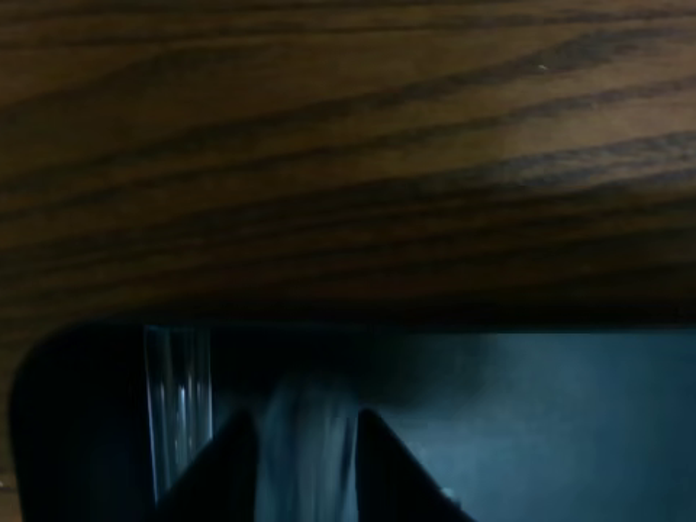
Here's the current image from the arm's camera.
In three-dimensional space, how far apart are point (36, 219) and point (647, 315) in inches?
6.5 inches
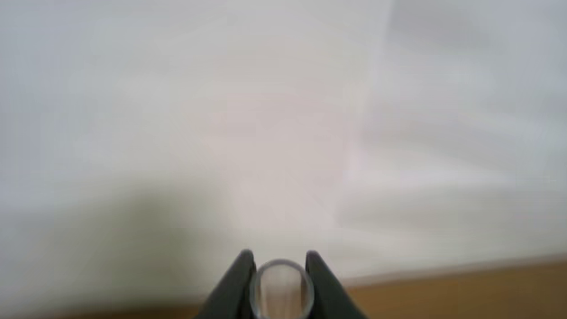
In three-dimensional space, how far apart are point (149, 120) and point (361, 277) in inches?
16.9 inches
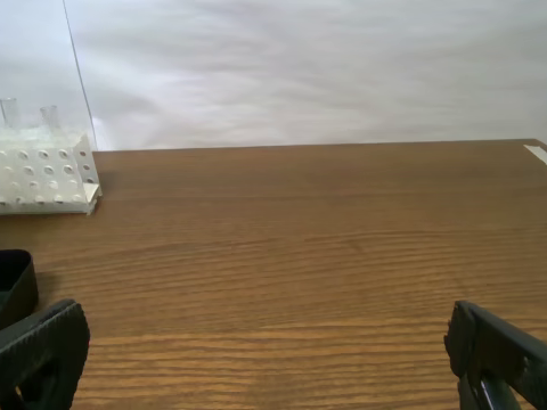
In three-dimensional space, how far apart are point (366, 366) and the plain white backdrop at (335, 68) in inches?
17.7 inches
